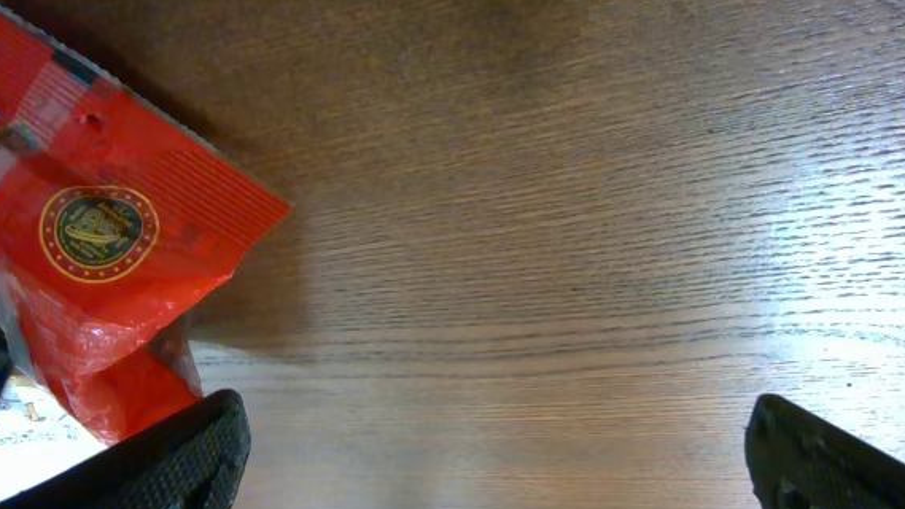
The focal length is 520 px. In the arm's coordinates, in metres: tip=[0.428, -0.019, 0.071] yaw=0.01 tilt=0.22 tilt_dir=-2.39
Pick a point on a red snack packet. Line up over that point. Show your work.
Red snack packet: at (129, 218)
Where the gripper would land: (536, 207)
Error right in the image ≈ -0.116 m
Error up in the image ≈ 0.001 m
Image right, in the arm's axes = (cos(yaw), sin(yaw)) = (cos(0.01), sin(0.01)) = (1.000, 0.010)
Image up, in the arm's axes = (-sin(yaw), cos(yaw)) = (-0.010, 1.000)
Move = error right · image right + error up · image up = -0.116 · (1.000, 0.010) + 0.001 · (-0.010, 1.000) = (-0.116, 0.000) m
Goal = tip + move = (0.428, -0.019) + (-0.116, 0.000) = (0.312, -0.019) m
Length of the move = √((-0.116)² + 0.000²) = 0.116 m
Lined up already (within 0.02 m)? 0.116 ≥ 0.02, so no
